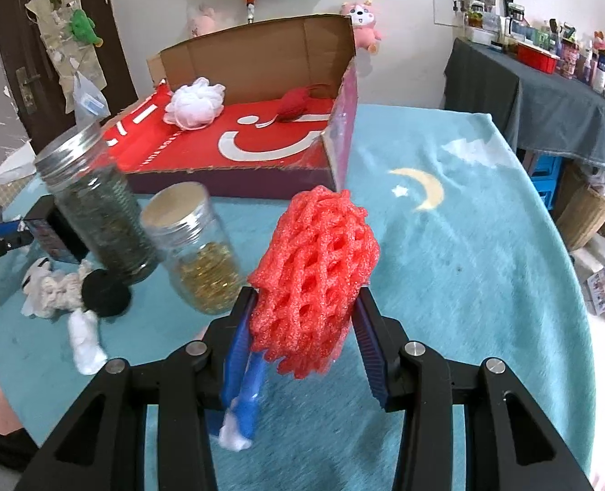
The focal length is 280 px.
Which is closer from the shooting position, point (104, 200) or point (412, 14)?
point (104, 200)

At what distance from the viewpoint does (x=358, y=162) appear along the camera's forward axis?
0.899 ft

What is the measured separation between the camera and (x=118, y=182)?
6.39 inches

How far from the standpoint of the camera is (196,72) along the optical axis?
40.1 cm

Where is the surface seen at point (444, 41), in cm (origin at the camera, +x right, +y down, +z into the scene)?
(62.6, -87.2, 85.5)

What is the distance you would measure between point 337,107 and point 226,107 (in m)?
0.31

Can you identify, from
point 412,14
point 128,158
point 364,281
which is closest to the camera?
point 364,281

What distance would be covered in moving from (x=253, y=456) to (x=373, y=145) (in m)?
0.31

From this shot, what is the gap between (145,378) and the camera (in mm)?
67

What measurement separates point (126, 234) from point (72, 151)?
0.08 metres

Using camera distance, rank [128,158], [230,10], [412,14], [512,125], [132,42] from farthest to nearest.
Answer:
[132,42], [230,10], [412,14], [512,125], [128,158]

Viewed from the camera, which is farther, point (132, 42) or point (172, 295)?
point (132, 42)

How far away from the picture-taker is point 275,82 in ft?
1.30

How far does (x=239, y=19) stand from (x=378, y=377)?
1467mm

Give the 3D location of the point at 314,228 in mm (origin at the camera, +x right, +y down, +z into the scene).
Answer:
(5, -7, 108)

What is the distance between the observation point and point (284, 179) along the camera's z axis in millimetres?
217

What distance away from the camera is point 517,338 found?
130 millimetres

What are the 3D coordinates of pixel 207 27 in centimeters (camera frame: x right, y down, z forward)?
(-45.8, -102.1, 96.4)

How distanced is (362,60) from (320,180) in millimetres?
1168

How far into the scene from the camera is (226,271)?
0.542ft

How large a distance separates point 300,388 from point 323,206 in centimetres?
9.8

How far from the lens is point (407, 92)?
3.606 feet

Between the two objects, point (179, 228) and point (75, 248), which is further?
point (75, 248)
